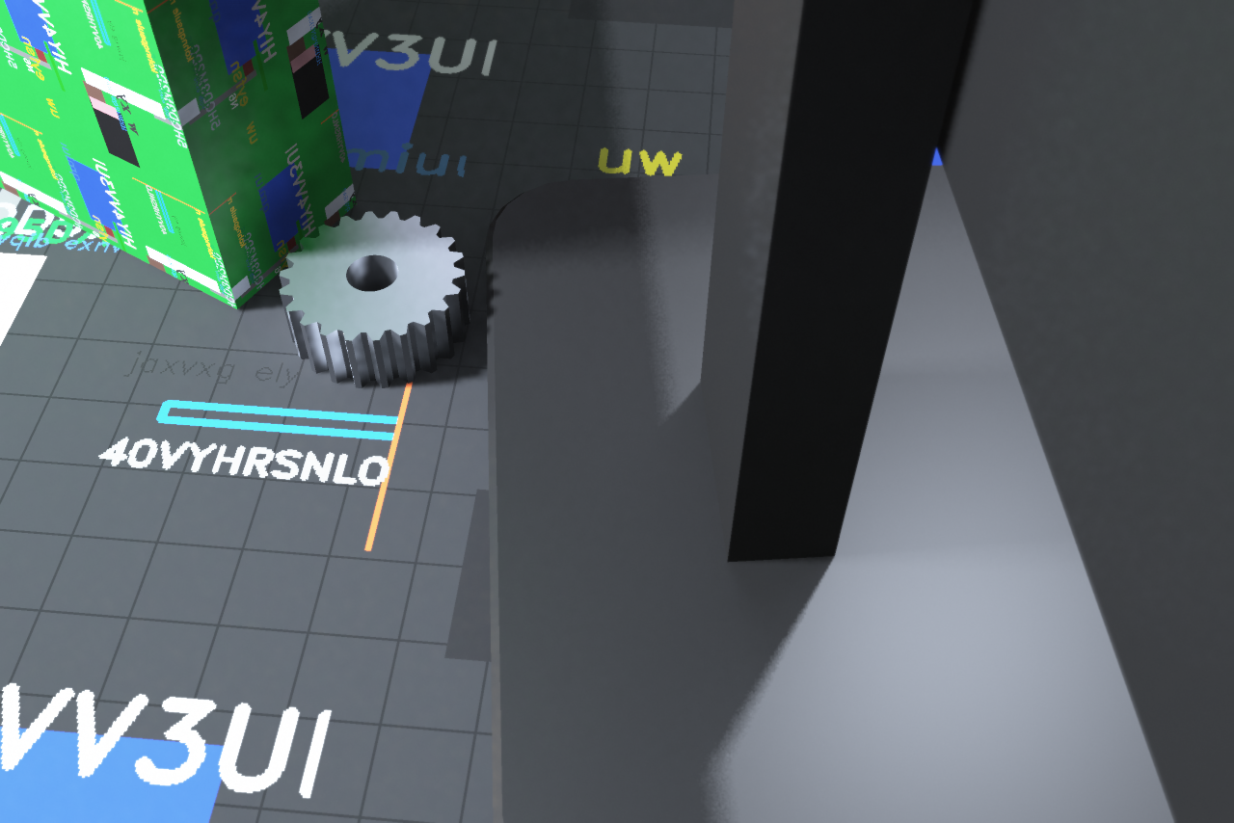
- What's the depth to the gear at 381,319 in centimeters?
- 33.8 cm.
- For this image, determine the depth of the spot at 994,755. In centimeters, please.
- 27.2 cm.
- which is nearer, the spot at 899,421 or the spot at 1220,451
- The spot at 1220,451.
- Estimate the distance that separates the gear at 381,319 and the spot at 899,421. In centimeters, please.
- 13.4 cm.
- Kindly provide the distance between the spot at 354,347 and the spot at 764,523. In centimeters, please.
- 11.7 cm.
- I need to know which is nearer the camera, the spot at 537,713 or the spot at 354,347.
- The spot at 537,713.
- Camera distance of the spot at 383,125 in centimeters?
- 41.7 cm.
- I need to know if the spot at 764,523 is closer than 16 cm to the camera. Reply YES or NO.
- NO.
